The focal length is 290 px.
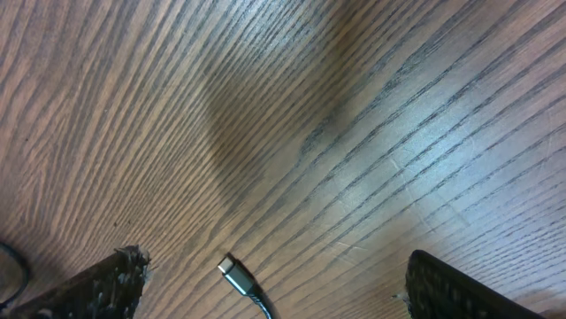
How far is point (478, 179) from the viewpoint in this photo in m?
0.132

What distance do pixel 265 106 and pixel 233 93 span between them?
0.015 meters

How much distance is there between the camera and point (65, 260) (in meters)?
0.204

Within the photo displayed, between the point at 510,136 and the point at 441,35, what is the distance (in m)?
0.055

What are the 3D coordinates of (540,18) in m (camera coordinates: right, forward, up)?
(0.090, 0.099, 0.048)

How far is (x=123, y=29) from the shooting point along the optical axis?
0.118 m

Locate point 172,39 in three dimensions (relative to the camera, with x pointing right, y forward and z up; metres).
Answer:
(-0.044, 0.117, 0.049)

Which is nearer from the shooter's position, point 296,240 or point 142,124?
point 142,124

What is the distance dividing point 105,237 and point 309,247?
0.133m

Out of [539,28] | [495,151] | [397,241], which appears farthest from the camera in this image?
[397,241]

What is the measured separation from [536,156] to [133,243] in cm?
22.4

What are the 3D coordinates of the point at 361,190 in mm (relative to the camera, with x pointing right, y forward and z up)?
(40, 144, -16)

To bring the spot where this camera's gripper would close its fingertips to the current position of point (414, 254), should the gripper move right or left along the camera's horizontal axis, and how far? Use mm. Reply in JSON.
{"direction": "right", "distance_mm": 43}

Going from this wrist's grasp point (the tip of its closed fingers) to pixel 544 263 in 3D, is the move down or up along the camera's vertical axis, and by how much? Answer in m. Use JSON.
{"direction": "down", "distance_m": 0.021}

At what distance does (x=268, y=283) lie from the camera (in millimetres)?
189

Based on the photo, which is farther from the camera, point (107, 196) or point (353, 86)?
point (107, 196)

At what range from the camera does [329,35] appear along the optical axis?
0.110 m

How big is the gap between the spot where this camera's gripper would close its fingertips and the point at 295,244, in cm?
7.5

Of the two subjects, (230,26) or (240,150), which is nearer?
(230,26)

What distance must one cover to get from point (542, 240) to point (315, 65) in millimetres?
147

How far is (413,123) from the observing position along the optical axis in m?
0.123

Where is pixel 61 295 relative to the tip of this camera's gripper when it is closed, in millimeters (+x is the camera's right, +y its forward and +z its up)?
(-49, -31, 4)

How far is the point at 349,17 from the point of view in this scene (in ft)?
0.346

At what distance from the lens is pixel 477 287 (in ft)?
0.221

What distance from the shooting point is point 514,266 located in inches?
6.15

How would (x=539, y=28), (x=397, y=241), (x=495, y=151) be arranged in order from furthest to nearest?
(x=397, y=241), (x=495, y=151), (x=539, y=28)

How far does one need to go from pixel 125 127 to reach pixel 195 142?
0.119 feet
